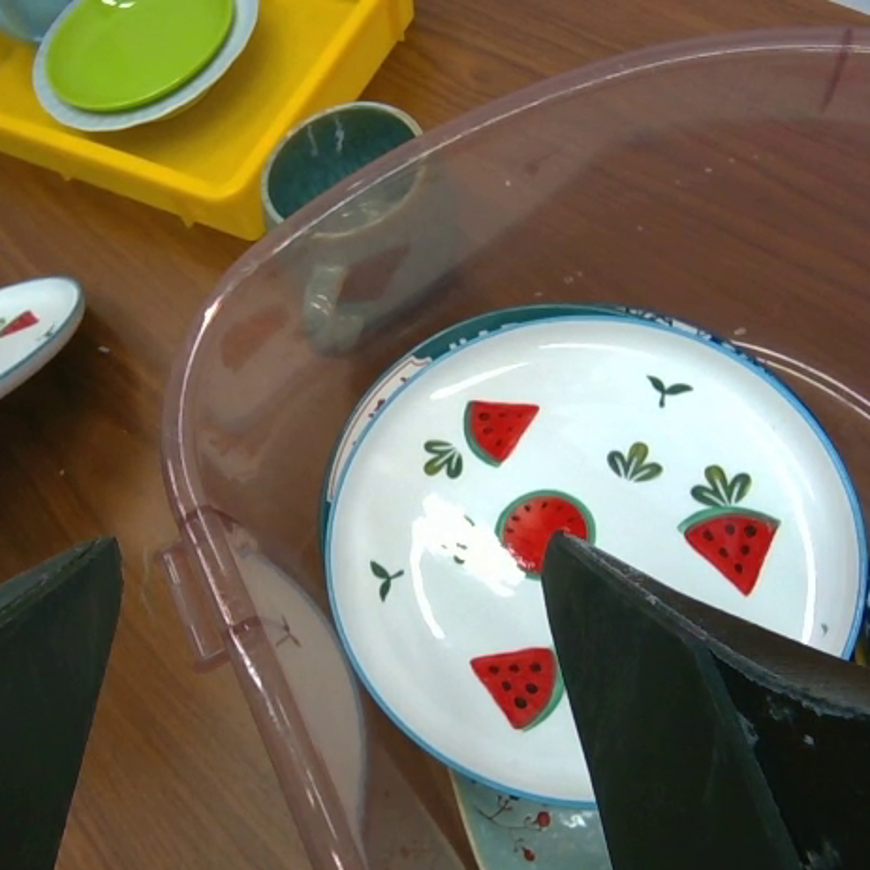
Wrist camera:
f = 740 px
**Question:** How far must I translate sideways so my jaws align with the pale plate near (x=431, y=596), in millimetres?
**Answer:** 42 millimetres to the right, more or less.

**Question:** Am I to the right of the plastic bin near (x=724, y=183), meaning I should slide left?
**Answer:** no

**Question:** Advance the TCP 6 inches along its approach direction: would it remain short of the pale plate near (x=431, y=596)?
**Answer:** no

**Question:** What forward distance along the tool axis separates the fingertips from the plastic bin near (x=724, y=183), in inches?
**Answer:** That'd be 7.9 inches.

